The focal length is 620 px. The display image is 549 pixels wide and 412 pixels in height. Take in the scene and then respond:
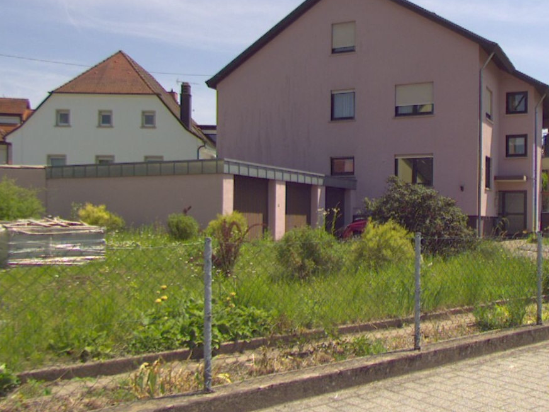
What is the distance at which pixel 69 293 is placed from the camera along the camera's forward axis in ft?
23.4

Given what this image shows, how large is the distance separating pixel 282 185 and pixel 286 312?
1468 cm

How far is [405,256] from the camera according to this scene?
397 inches

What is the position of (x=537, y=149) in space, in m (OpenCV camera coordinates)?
(11.86, -2.47, 27.18)

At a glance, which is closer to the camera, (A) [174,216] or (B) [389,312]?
(B) [389,312]

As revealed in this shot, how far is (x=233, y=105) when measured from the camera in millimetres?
30052

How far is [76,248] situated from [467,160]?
17.6m

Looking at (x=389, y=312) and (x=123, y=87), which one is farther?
(x=123, y=87)

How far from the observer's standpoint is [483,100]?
24.7 metres

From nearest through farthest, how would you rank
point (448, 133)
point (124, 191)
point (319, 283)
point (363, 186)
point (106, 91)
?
point (319, 283) < point (124, 191) < point (448, 133) < point (363, 186) < point (106, 91)

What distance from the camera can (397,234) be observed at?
10.2 m

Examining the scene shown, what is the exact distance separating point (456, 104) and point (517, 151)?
16.5ft

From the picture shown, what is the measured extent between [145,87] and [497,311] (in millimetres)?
42620

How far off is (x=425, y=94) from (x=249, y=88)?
28.2ft

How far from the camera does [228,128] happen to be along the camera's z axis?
30.2 metres

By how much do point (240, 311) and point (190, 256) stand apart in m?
5.16

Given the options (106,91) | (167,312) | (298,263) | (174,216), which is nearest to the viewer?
(167,312)

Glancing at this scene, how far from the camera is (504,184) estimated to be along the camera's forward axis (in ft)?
90.6

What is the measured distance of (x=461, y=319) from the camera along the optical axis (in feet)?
25.7

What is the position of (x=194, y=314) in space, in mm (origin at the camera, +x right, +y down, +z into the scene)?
(-784, 1044, 6315)

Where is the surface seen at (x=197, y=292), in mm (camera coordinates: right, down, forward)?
(-975, 1077, 8176)

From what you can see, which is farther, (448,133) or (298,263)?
(448,133)

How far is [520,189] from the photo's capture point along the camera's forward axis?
2726cm
